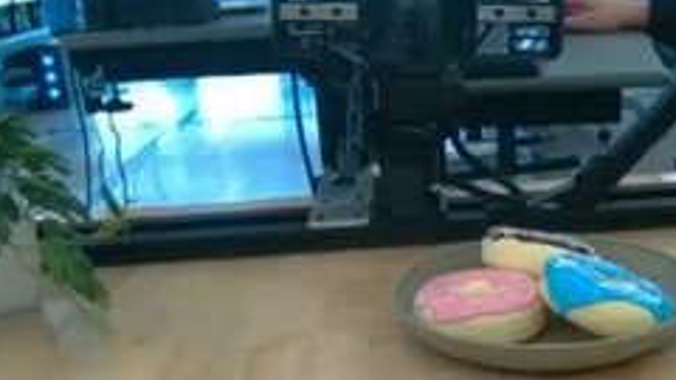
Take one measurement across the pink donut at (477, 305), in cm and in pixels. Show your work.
Actual span ≈ 8.0 cm
Opposite edges: (415, 305), (545, 305)
Span in the image = 545 - 415 = 130 px
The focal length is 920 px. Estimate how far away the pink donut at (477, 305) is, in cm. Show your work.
Depth = focal length × actual span / span in the image = 920 × 8.0 / 130 = 56.6 cm
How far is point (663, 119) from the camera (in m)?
0.76
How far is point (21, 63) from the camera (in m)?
4.28
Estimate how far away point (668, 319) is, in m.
0.55
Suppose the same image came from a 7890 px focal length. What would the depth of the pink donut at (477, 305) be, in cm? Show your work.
Depth = focal length × actual span / span in the image = 7890 × 8.0 / 130 = 485.5 cm
